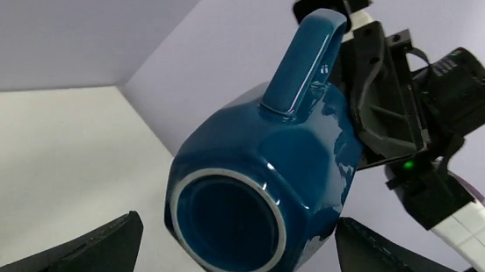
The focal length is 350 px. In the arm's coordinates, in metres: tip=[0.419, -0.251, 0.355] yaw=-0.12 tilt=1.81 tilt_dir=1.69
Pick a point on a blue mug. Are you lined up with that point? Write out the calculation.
Blue mug: pixel (261, 179)
Where the gripper would land if lowered vertically: below the image
Error right in the image ≈ -0.020 m
Error up in the image ≈ -0.027 m (measured parallel to the ground, though from here the point appears above the landing spot)
Image right, in the arm's axes = (cos(yaw), sin(yaw)) = (cos(-0.12), sin(-0.12)) = (0.993, -0.120)
Image up, in the arm's axes = (-sin(yaw), cos(yaw)) = (0.120, 0.993)
Move = error right × image right + error up × image up = -0.020 × (0.993, -0.120) + (-0.027) × (0.120, 0.993) = (-0.023, -0.024) m
Target = tip + move = (0.419, -0.251) + (-0.023, -0.024) = (0.396, -0.275) m
Length of the move = √((-0.023)² + (-0.024)²) = 0.033 m
Lined up (within 0.02 m)? 0.033 ≥ 0.02, so no
